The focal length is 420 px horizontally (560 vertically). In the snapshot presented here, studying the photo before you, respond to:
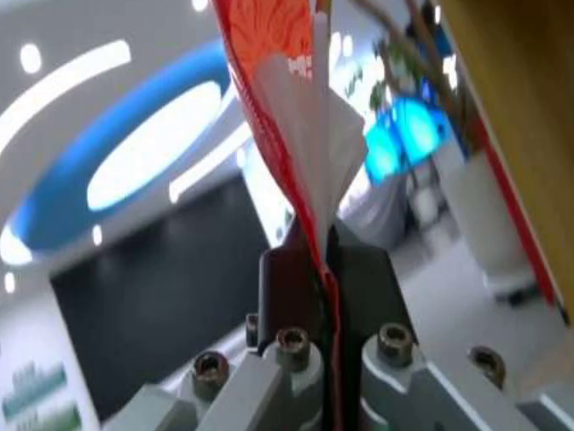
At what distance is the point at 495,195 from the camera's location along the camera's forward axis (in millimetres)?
1533

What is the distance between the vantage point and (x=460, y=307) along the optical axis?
1855mm

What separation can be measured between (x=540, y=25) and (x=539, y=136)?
0.410ft

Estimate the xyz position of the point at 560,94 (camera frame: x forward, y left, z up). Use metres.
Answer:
(0.545, -0.360, 0.119)

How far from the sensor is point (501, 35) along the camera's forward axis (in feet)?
1.746

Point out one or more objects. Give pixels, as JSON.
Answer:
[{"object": "red wrapper", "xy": [269, 36]}]

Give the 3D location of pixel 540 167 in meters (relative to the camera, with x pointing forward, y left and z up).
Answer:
(0.515, -0.317, 0.045)

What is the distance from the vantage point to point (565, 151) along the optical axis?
526 millimetres

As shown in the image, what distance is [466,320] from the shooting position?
1677 millimetres

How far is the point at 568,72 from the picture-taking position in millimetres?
558

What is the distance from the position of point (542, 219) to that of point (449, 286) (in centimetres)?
191.0

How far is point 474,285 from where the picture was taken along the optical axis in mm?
2009

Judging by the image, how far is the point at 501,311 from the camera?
1.532 meters
